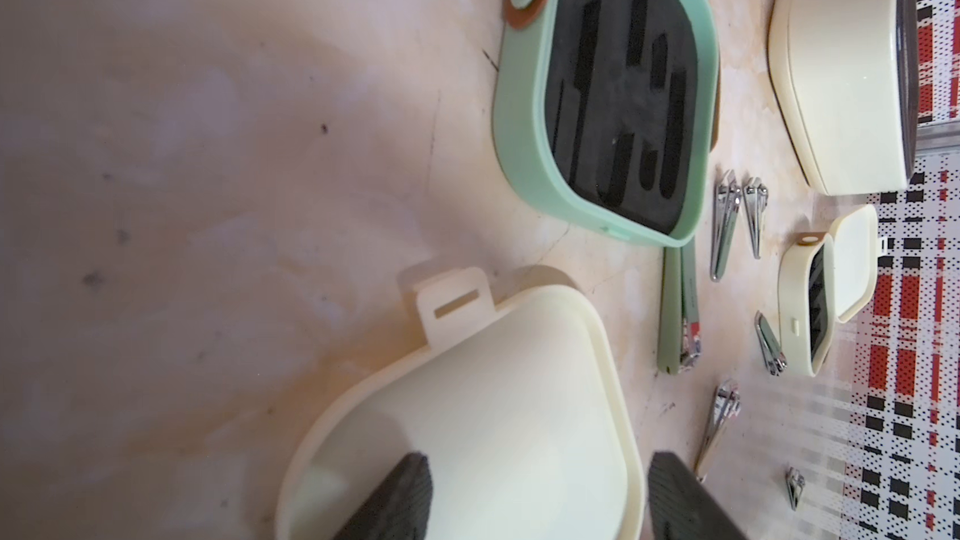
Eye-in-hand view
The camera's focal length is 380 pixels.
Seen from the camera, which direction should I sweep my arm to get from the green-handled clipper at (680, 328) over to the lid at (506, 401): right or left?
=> left
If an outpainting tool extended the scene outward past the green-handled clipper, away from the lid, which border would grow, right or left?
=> right
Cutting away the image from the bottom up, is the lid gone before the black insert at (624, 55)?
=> yes
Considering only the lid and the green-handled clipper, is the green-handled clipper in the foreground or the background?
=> the background
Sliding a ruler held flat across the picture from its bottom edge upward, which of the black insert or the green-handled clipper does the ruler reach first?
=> the green-handled clipper
